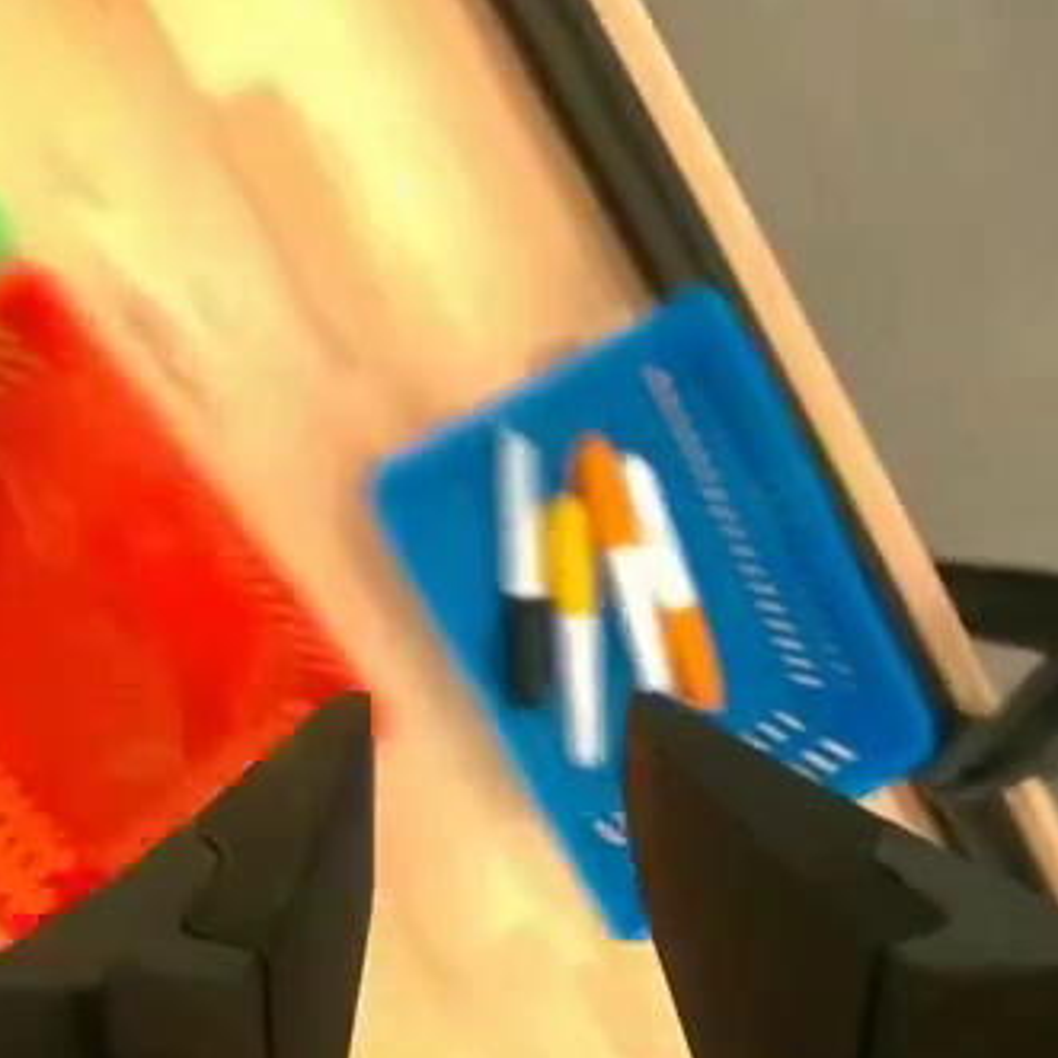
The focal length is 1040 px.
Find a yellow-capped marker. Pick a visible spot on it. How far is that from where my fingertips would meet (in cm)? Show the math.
Where the fingertips would meet: pixel (499, 725), depth ≈ 10.9 cm
Yellow-capped marker: pixel (570, 538), depth ≈ 32.7 cm
Forward = object depth − fingertip depth = 32.7 − 10.9 = 21.8 cm
Right of the fingertips ≈ 4.4 cm
Down from the fingertips ≈ -2.2 cm
Distance = √(forward² + right² + down²) = √(21.8² + 4.4² + (-2.2)²) = 22.3 cm
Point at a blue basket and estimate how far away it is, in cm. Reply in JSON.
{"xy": [669, 388], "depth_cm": 32.9}
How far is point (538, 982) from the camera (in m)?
0.347
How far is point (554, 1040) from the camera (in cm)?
34.9
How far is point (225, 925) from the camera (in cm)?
6.0
